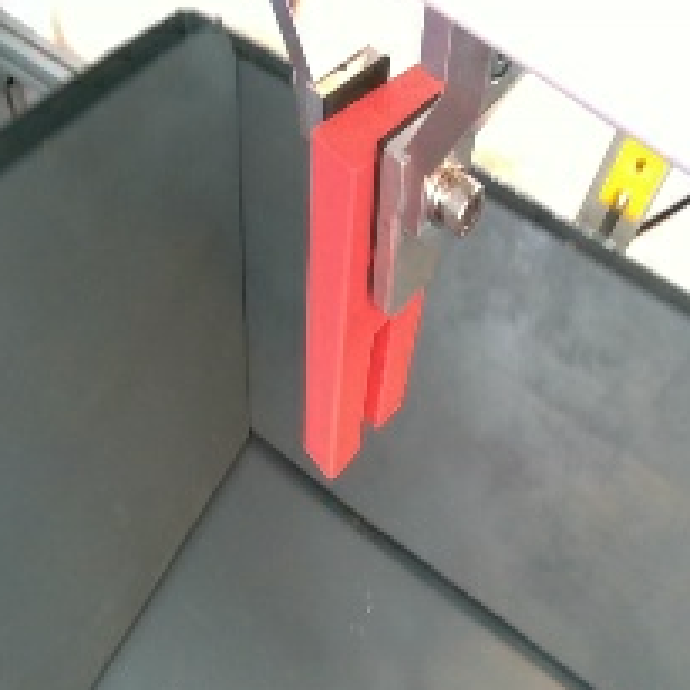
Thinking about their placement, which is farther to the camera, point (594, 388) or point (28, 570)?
point (594, 388)

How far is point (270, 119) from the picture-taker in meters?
0.41

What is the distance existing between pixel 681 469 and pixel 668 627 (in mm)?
80

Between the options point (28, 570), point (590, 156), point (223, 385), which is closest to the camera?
point (28, 570)

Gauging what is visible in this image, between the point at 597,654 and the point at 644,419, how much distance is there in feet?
0.41

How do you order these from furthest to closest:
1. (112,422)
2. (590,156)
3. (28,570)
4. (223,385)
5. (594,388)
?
(590,156)
(223,385)
(594,388)
(112,422)
(28,570)

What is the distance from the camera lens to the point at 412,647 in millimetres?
365

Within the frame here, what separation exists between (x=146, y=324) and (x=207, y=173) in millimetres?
100

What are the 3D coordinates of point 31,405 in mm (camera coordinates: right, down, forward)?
(-181, 26, 300)

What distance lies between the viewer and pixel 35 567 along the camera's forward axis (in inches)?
11.70

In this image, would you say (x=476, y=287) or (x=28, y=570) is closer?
(x=28, y=570)

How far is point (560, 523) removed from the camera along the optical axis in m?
0.36

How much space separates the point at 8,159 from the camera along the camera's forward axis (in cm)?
30.7

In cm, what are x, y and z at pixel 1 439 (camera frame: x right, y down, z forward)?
(-19.1, 3.9, 28.7)

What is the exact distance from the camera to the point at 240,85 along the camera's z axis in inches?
16.31

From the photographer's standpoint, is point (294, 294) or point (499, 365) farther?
point (294, 294)

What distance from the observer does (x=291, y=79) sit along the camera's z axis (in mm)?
398

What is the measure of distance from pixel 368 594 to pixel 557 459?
0.15 meters

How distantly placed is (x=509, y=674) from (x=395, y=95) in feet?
1.10

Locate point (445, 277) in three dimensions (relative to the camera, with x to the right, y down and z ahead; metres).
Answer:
(0.073, -0.036, 0.383)

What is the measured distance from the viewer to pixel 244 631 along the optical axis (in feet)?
1.16

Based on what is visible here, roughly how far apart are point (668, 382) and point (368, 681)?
0.819 feet

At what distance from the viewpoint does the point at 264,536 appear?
38.8cm
